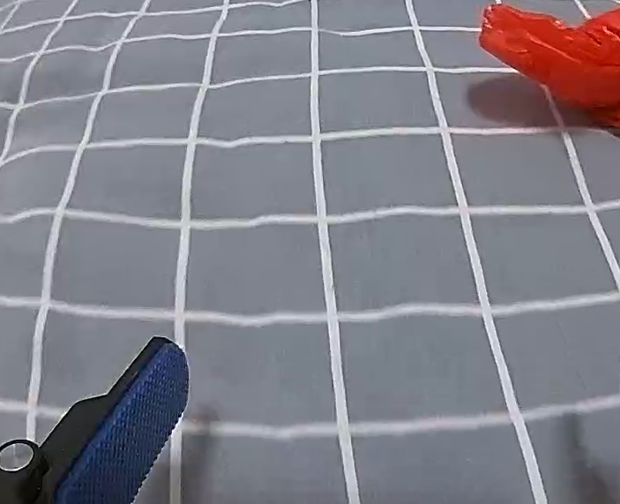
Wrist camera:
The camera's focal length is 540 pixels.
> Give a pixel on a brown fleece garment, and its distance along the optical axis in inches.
I don't see a brown fleece garment.
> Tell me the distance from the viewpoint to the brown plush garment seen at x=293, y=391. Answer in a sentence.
I can't find the brown plush garment in this picture.
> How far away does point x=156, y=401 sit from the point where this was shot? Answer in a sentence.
I'd say 4.1 in.
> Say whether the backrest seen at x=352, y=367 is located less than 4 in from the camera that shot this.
I can't spot any backrest.
